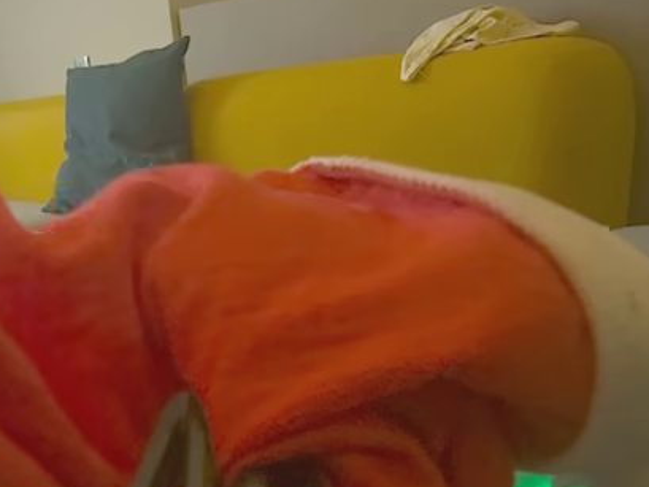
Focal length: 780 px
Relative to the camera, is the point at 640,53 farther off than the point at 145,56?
no
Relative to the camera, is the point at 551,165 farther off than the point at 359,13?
no
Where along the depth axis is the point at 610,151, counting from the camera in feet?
Roughly 5 feet from the viewpoint.
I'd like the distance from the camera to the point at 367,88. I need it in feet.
Roughly 5 feet.
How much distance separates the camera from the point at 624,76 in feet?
Roughly 5 feet from the viewpoint.
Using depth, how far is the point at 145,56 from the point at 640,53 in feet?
Approximately 3 feet.
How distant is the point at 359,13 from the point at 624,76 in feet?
Just about 2 feet.
